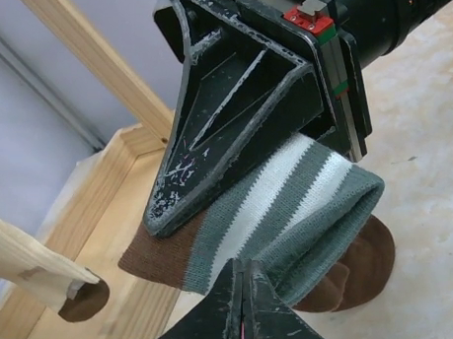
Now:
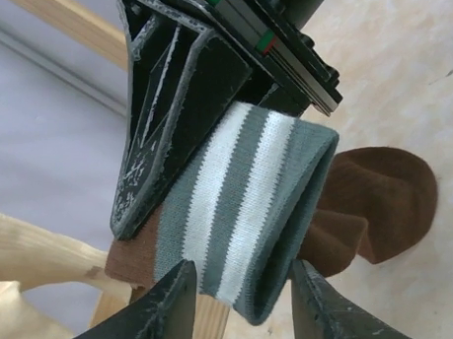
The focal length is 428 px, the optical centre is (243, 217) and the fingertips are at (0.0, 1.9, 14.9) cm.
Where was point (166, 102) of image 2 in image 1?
[229, 115]
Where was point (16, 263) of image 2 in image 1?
out of view
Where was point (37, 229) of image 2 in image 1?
out of view
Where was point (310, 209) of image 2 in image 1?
[341, 245]
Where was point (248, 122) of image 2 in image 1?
[308, 155]
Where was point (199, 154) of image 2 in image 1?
[255, 171]
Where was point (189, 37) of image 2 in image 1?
[278, 64]
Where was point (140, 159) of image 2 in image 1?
[188, 161]
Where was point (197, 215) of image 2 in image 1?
[238, 228]
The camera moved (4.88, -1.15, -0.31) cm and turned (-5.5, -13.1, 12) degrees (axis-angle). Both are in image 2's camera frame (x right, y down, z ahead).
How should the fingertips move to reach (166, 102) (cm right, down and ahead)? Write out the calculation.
Match in image 1: (229, 115)
Lens distortion: small
With the camera's turn undone = (229, 115) rotated by (5.5, 13.1, -12) degrees = (302, 64)
Parallax in x = 302 − 166 = 136 px
Pixels from centre = 302 − 243 = 59 px
Depth = (focal length × move right − pixels from centre × move ahead) / parallax = (428 × 4.88 − 59 × (-0.31)) / 136 = (2088.64 − (-18.29)) / 136 = 2106.93 / 136 = 15.5 cm
Right of the camera = (x − centre x) × depth / focal length = (166 − 243) × 15.5 / 428 = -2.8 cm
Down from the camera = (y − centre y) × depth / focal length = (102 − 217) × 15.5 / 428 = -4.2 cm
From the fingertips = (right, down, depth) − fingertips = (-2.8, -4.2, 15.5) − (0.0, 1.9, 14.9) = (-2.8, -6.1, 0.6) cm
Between the fingers? no
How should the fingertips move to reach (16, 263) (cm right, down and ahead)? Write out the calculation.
Match in image 1: out of view, so can't triangulate
Estimated depth ≈ 31.6 cm
Right of the camera ≈ -17.0 cm
Down from the camera ≈ 3.4 cm
From the fingertips = (right, down, depth) − fingertips = (-17.0, 3.4, 31.6) − (0.0, 1.9, 14.9) = (-17.0, 1.5, 16.7) cm
Between the fingers? no
